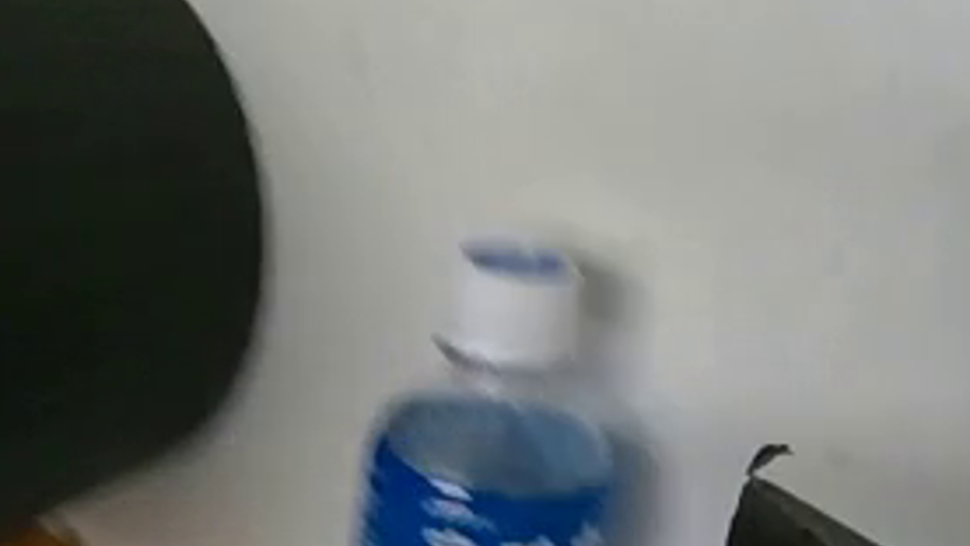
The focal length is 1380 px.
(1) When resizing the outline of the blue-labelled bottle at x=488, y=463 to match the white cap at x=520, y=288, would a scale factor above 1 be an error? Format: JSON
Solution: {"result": "yes"}
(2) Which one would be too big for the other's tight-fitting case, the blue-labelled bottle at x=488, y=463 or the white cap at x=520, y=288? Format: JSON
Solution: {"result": "the blue-labelled bottle"}
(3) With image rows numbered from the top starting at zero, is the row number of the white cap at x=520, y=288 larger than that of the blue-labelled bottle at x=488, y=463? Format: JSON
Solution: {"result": "no"}
